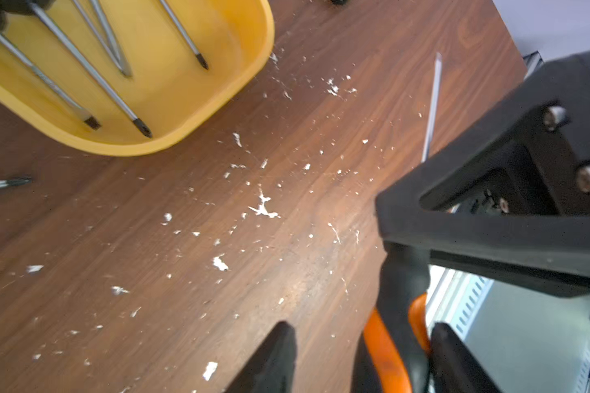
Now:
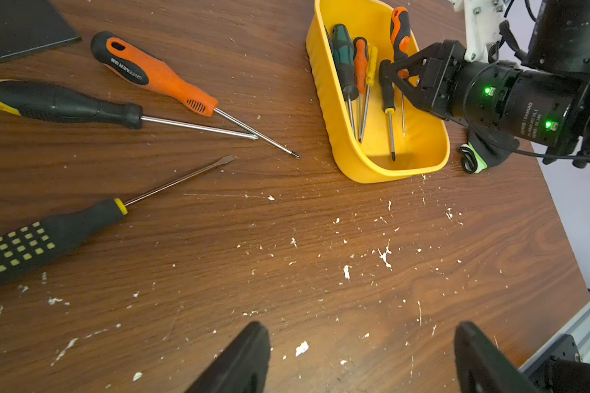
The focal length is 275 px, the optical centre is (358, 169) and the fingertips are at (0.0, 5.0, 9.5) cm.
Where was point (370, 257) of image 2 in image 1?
[243, 224]
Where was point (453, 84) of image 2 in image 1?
out of view
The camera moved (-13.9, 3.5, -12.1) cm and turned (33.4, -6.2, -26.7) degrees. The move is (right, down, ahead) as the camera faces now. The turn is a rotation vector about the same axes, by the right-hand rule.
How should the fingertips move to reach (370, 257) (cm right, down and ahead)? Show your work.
In image 1: (243, 224)
Lens distortion: small
Corrected for the turn = (243, 224) rotated by (-33.4, 6.2, 26.7) degrees = (194, 347)
Parallax in x = 194 - 370 = -176 px
Pixels from centre = 194 - 358 = -164 px
Depth = (focal length * move right - pixels from centre * move ahead) / parallax = (275 * (-13.9) - (-164) * (-12.1)) / (-176) = (-3822.5 - 1984.4) / (-176) = -5806.9 / (-176) = 33.0 cm
Right of the camera ≈ 1.5 cm
Down from the camera ≈ 9.8 cm
From the fingertips = (right, down, depth) - fingertips = (1.5, 9.8, 33.0) - (0.0, 5.0, 9.5) = (1.5, 4.8, 23.5) cm
Would the fingertips close on that exact spot? no
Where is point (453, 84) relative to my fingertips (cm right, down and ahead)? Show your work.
In image 1: out of view, so can't triangulate
Depth by eye ≈ 28.8 cm
Right of the camera ≈ 10.0 cm
Down from the camera ≈ -8.4 cm
From the fingertips = (right, down, depth) - fingertips = (10.0, -8.4, 28.8) - (0.0, 5.0, 9.5) = (10.0, -13.4, 19.3) cm
Would the fingertips close on that exact spot? no
